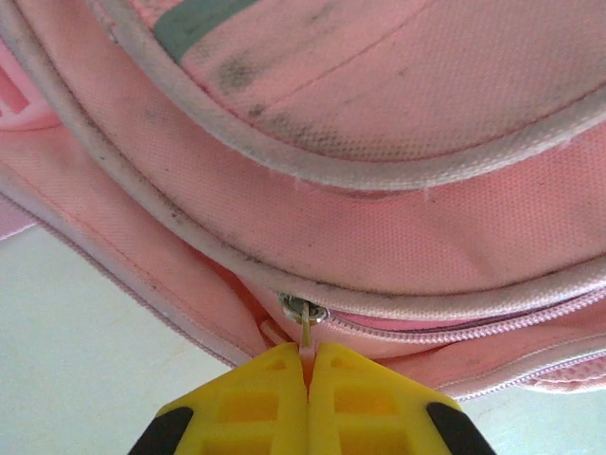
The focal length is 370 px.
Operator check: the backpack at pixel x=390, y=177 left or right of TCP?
Right.
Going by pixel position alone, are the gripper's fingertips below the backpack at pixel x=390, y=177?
Yes.
